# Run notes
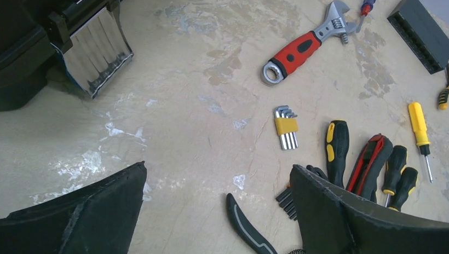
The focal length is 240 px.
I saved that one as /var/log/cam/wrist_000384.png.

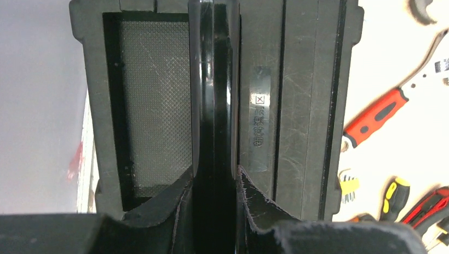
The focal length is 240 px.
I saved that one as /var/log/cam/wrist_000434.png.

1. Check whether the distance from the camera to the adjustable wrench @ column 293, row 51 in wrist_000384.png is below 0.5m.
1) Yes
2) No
1) Yes
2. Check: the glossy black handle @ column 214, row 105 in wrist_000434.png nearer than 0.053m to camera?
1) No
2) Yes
1) No
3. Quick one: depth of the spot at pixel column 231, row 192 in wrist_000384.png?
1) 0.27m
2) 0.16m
1) 0.27m
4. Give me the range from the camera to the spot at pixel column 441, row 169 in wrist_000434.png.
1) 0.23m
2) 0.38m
2) 0.38m
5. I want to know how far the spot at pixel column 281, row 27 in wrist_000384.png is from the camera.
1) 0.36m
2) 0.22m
1) 0.36m
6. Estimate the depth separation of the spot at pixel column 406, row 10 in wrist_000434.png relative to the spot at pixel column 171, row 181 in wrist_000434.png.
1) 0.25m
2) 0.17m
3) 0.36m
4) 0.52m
2) 0.17m
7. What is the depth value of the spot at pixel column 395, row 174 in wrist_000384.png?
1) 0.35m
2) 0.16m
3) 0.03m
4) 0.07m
1) 0.35m
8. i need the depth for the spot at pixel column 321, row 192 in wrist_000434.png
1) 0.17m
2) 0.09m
1) 0.17m
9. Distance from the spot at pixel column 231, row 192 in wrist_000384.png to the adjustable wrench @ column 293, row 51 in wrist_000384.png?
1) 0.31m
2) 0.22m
2) 0.22m
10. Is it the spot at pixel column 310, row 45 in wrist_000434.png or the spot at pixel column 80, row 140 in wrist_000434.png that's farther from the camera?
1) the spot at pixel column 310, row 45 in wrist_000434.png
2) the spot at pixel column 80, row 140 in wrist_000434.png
2) the spot at pixel column 80, row 140 in wrist_000434.png
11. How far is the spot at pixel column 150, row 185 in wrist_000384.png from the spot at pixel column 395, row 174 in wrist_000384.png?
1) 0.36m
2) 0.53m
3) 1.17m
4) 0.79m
1) 0.36m
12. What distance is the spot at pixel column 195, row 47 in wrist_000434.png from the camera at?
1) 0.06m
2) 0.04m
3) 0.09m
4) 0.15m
3) 0.09m
